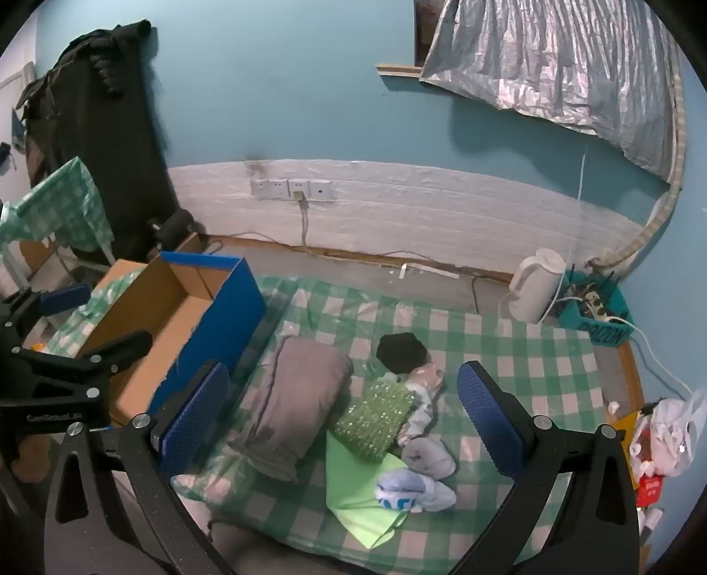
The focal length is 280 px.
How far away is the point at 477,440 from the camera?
30.4 cm

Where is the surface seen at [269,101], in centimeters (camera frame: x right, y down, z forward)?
(-26.9, -61.4, 72.5)

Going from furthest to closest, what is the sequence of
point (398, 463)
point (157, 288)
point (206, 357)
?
point (157, 288) → point (206, 357) → point (398, 463)

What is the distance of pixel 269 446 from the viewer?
0.813 feet

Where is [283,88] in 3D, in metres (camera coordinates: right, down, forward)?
(-0.215, -0.634, 0.687)

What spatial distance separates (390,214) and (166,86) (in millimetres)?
1072

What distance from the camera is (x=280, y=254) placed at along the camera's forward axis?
3.786 ft

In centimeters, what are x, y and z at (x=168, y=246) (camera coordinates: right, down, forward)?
(-81.3, -18.2, 100.4)

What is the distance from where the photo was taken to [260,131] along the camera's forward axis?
81.5 centimetres

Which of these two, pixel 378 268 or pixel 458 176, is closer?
pixel 458 176

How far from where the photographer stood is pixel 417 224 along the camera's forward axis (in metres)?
0.94

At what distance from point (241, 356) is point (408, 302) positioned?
0.28 meters

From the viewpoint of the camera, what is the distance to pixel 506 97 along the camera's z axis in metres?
0.51

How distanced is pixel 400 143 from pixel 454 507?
87.2 centimetres

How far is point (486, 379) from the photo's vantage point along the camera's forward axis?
0.297 feet

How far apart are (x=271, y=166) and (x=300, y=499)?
0.99 metres

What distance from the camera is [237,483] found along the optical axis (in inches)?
9.72

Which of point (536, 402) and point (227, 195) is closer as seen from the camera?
point (536, 402)

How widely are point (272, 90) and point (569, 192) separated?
1.03 m

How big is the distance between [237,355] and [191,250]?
100.3 centimetres

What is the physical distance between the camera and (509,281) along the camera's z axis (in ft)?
3.21

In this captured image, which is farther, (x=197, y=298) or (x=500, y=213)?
(x=500, y=213)

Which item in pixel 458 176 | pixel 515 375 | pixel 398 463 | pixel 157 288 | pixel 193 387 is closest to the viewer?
pixel 193 387
